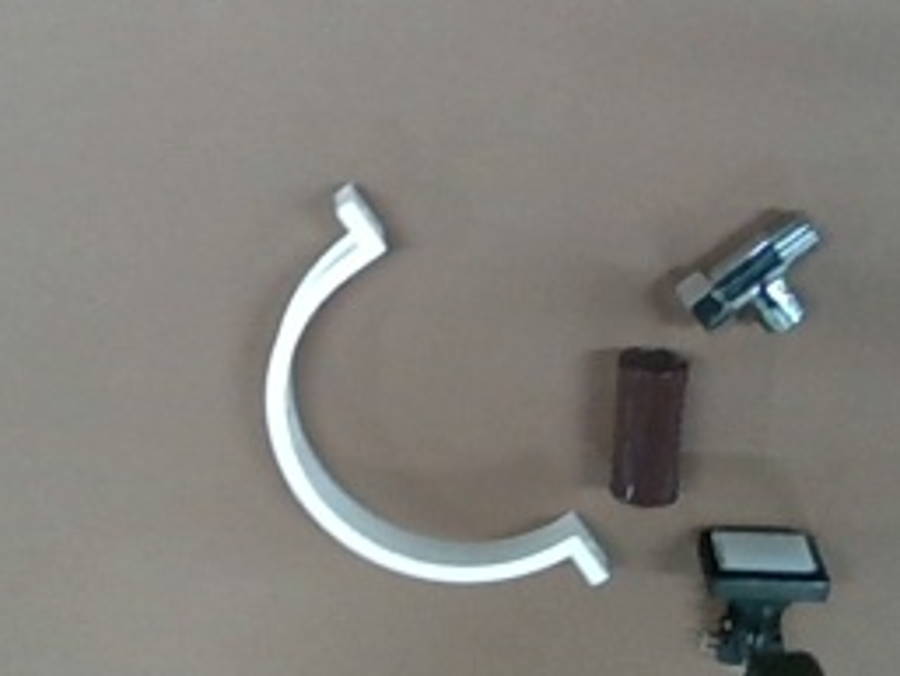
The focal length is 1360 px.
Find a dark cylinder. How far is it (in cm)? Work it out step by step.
Pixel: (653, 376)
Endpoints: (645, 506), (653, 352)
Size in the image = √((653 - 645)² + (506 - 352)²) = 154 px
Real size ≈ 6.6 cm
Distance = focal length × real size / size in the image = 1360 × 6.6 / 154 = 58.3 cm
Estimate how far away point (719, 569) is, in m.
0.568
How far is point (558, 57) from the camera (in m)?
0.544
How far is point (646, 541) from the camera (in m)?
0.597
